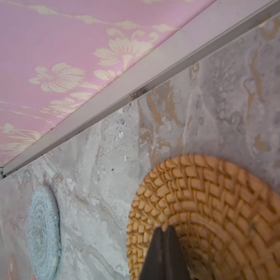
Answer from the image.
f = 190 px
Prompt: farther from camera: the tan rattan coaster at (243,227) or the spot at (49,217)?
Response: That would be the spot at (49,217).

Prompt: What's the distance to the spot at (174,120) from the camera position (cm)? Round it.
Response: 10 centimeters from the camera.

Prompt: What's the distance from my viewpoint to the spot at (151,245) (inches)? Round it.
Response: Approximately 3 inches.

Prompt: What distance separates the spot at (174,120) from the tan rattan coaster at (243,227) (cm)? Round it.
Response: Roughly 6 centimeters.

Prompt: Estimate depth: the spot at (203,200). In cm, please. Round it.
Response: The depth is 8 centimeters.

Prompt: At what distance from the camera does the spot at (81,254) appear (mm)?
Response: Its depth is about 189 millimeters.

